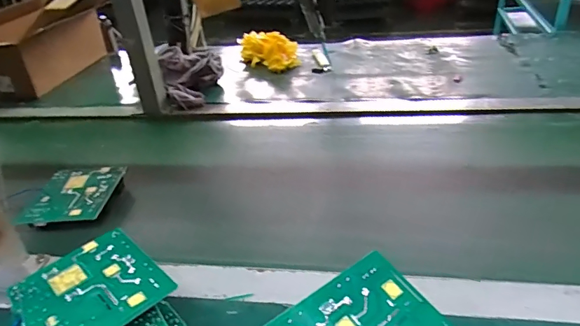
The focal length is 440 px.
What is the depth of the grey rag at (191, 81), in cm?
94.6
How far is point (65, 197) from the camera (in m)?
0.631
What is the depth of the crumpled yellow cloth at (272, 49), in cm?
109.0
